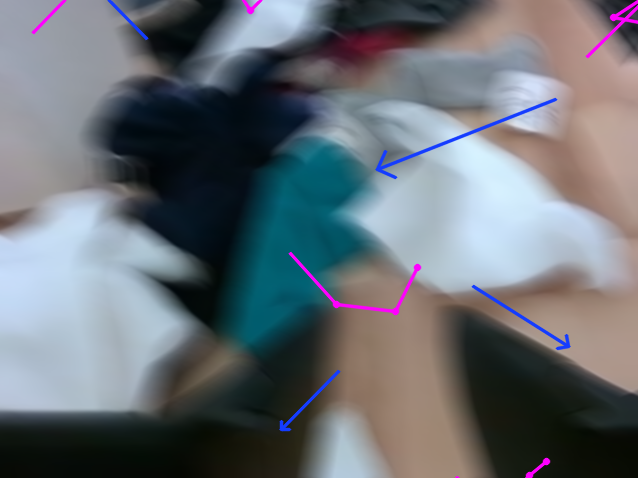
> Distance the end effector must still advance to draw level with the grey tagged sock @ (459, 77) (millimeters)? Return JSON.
{"estimate_mm": 259}
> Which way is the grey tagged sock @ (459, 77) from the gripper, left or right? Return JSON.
{"estimate": "right"}
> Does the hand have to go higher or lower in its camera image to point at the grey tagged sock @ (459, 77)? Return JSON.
{"estimate": "up"}
